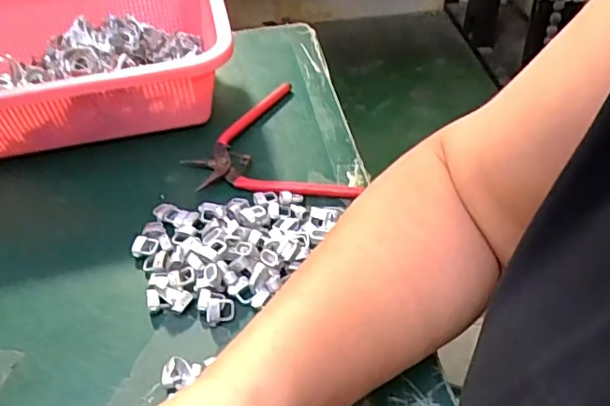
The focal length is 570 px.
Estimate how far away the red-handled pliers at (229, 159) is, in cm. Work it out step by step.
Edge pixels: (181, 163), (291, 85)
True size parallel to the image plane ≈ 10.5 cm
Size in pixels = sqrt((291 - 181)^2 + (163 - 85)^2) = 135 px
Distance = focal length * true size / size in pixels = 570 * 10.5 / 135 = 44.3 cm
